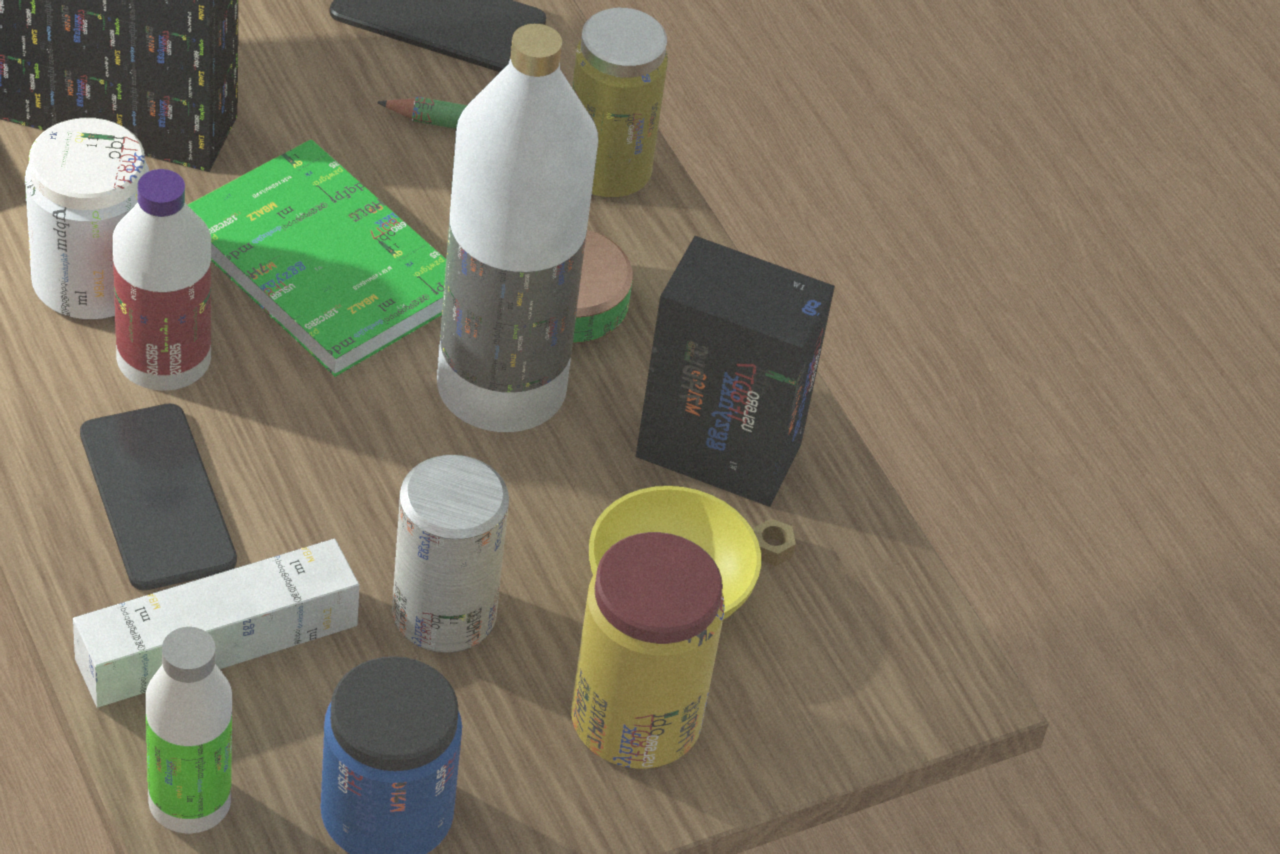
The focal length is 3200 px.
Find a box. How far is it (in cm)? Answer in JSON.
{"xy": [732, 370], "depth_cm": 203.8}
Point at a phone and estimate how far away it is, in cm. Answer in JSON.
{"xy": [157, 496], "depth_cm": 206.0}
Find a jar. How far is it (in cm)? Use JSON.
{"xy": [647, 650], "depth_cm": 187.4}
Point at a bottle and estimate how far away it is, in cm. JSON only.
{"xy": [516, 241], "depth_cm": 200.0}
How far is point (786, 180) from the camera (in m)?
3.60
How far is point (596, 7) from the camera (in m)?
3.76
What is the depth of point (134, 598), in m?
2.02
